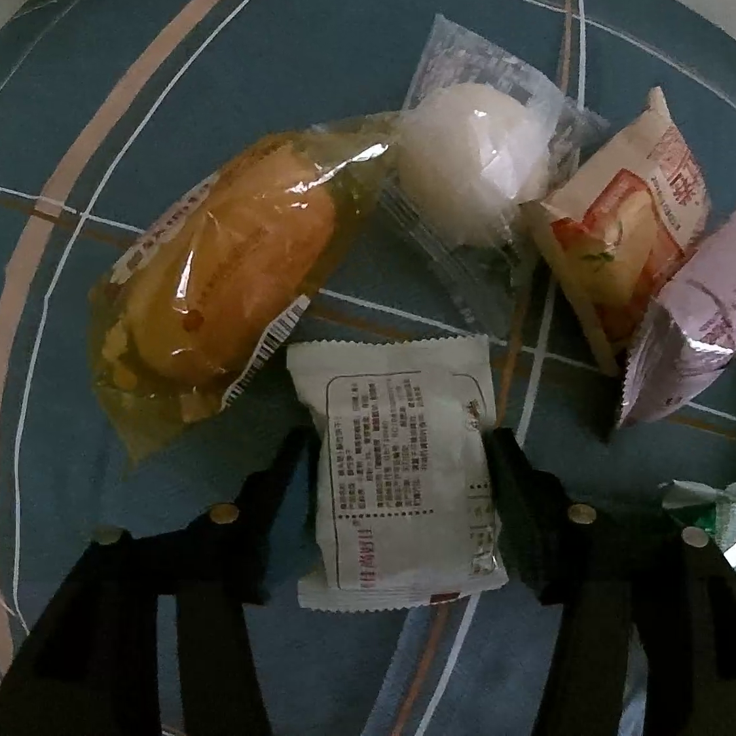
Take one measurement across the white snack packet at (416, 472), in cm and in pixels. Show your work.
Physical span: about 4.5 cm
Edges: (316, 477), (488, 469)
Span in the image = sqrt((488 - 316)^2 + (477 - 469)^2) = 172 px
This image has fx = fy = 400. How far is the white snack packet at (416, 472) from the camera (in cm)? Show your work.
Depth = focal length * physical span / span in the image = 400 * 4.5 / 172 = 10.5 cm
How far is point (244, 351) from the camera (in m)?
0.10
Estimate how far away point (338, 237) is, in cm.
11.4
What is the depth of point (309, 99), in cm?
14.9
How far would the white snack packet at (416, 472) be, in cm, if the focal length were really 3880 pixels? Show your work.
Depth = focal length * physical span / span in the image = 3880 * 4.5 / 172 = 101.5 cm
